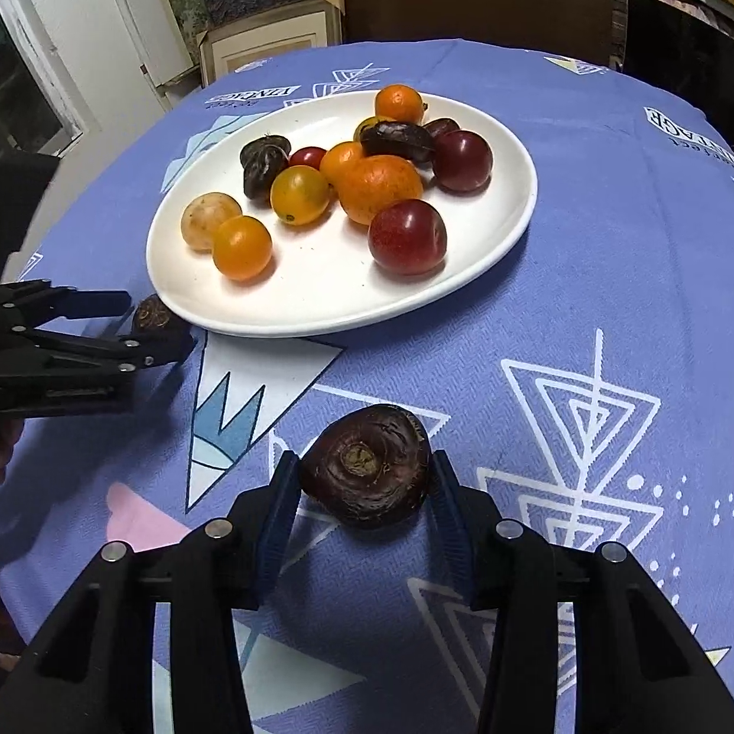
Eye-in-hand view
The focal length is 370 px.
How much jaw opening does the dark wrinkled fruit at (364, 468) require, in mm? 39
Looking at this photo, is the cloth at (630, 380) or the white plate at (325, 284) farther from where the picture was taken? white plate
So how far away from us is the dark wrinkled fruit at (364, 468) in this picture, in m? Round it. 0.11
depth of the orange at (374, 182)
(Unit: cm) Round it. 17
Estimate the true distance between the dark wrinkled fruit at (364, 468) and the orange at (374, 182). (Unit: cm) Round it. 14
